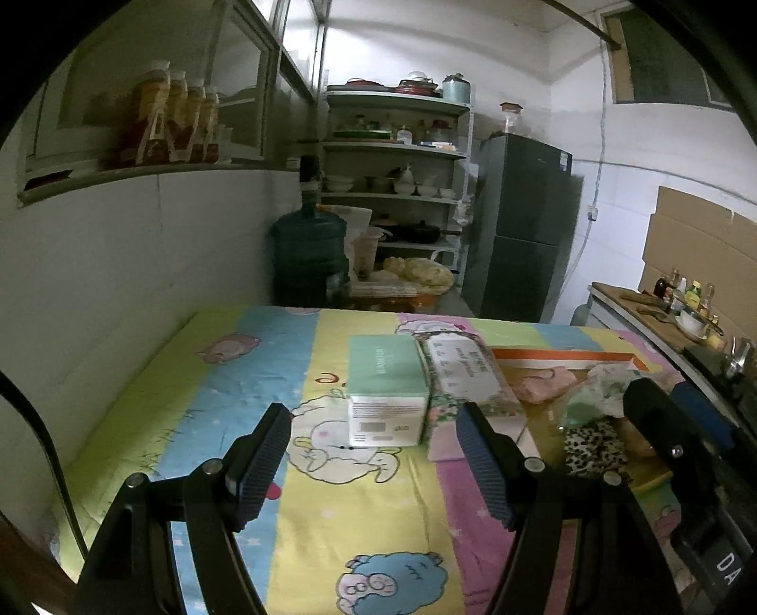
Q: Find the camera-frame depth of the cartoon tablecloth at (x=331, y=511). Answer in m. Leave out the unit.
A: 0.187
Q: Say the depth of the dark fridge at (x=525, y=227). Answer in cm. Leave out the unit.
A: 171.4
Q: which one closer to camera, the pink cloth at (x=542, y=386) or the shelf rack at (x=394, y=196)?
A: pink cloth
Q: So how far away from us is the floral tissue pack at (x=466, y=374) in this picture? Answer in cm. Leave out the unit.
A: 24.9
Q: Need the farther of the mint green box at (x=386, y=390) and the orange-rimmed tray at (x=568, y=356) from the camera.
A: orange-rimmed tray
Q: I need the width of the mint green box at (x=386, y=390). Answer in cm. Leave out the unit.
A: 6.3
